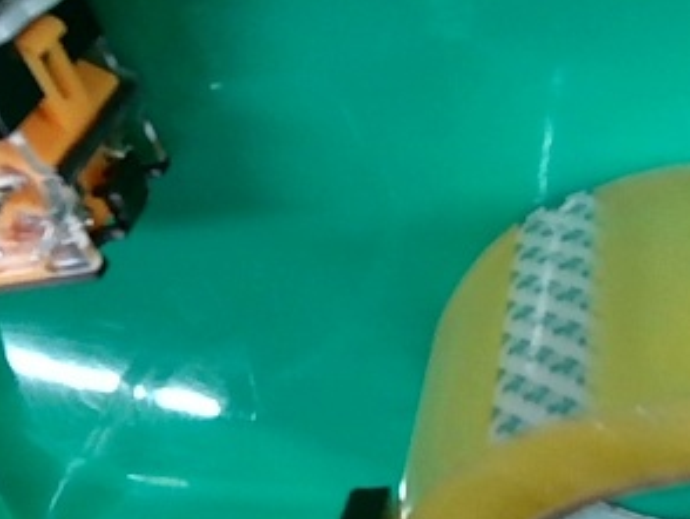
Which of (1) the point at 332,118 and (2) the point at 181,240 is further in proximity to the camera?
(2) the point at 181,240

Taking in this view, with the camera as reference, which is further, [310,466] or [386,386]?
[310,466]

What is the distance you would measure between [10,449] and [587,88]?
5.69 inches

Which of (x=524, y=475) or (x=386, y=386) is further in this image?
(x=386, y=386)

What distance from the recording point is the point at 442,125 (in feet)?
0.452

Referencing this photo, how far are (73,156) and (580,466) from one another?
7.6 centimetres

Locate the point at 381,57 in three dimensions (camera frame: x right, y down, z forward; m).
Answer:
(0.005, -0.030, 0.133)

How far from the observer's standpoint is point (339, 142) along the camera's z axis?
143mm

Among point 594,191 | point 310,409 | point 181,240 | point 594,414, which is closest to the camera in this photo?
point 594,414

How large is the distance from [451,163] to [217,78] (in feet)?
0.124

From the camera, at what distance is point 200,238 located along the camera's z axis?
0.162 metres

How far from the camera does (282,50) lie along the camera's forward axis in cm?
13.5

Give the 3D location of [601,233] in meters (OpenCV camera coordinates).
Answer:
(0.038, -0.004, 0.132)

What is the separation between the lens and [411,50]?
0.428 feet

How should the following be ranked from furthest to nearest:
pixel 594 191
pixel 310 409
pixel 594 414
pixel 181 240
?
pixel 310 409
pixel 181 240
pixel 594 191
pixel 594 414

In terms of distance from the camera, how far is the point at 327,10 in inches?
5.10

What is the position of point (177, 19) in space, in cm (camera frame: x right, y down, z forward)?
(-2.4, -3.5, 13.6)

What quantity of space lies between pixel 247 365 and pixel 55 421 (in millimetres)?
48

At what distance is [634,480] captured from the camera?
0.373 ft

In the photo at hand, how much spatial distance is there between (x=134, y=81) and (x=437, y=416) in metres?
0.066

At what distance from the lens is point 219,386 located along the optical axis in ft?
0.609

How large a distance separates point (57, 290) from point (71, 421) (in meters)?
0.038

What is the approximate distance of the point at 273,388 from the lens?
0.183 meters
